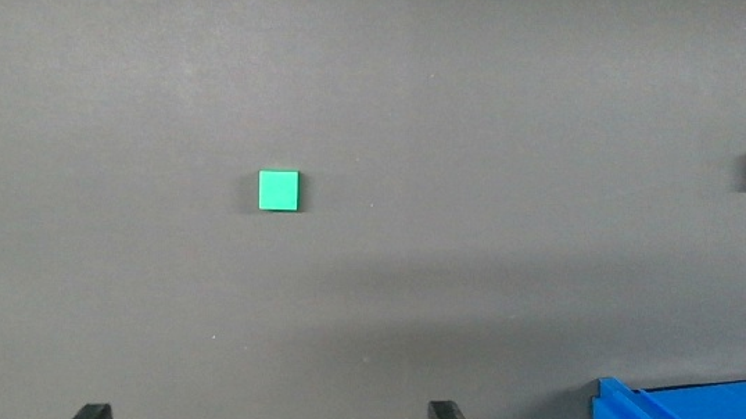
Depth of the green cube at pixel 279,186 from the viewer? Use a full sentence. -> From the lens, the green cube at pixel 279,186 is about 49.9 cm away.
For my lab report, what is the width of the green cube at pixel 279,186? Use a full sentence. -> A grasp on the green cube at pixel 279,186 requires a jaw opening of about 3.6 cm.
